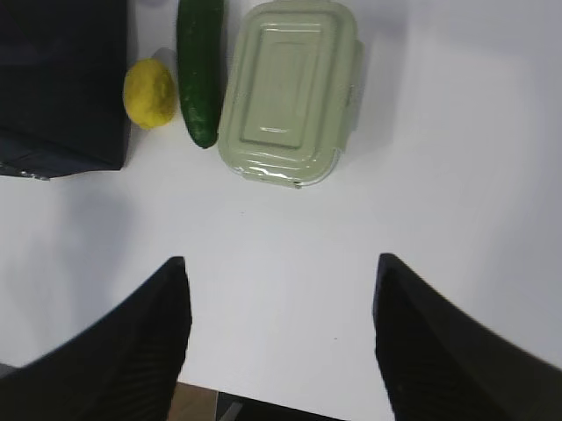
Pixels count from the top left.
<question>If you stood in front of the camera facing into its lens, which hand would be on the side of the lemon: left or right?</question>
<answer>right</answer>
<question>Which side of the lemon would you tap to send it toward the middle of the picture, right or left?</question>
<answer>left</answer>
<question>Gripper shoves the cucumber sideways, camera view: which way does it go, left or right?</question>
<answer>left</answer>
